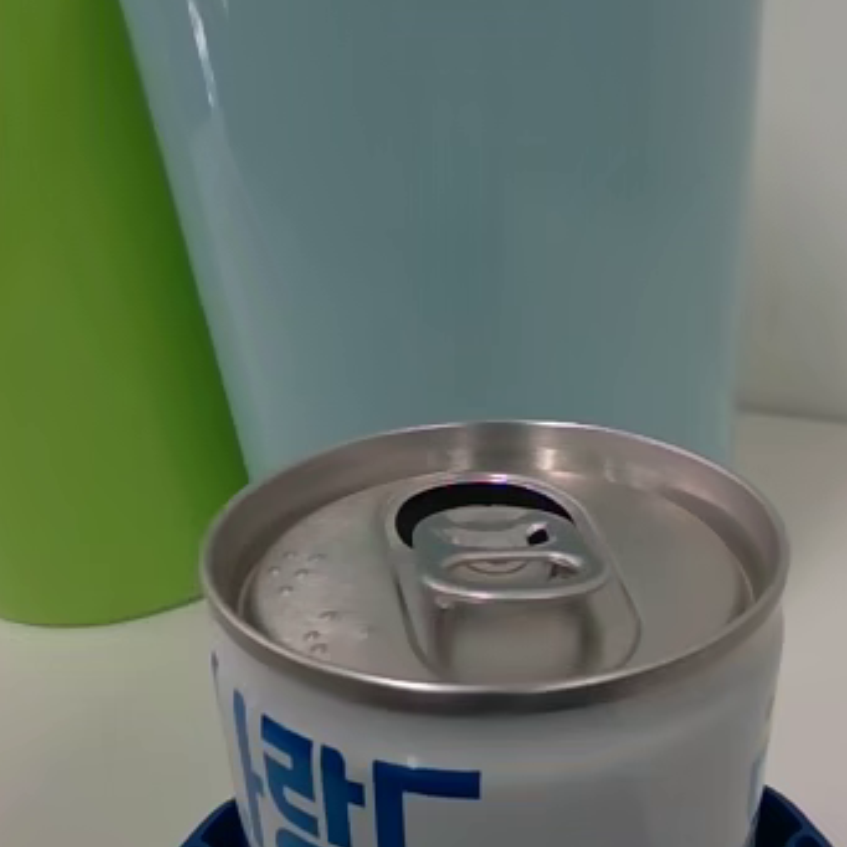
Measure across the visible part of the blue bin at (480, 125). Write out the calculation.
Physical size ≈ 13.9 cm
Edge pixels: (166, 156), (749, 137)
Size in the image = sqrt((749 - 166)^2 + (156 - 137)^2) = 583 px
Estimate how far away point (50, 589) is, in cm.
33.8
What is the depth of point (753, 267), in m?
0.410
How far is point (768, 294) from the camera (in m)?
0.413
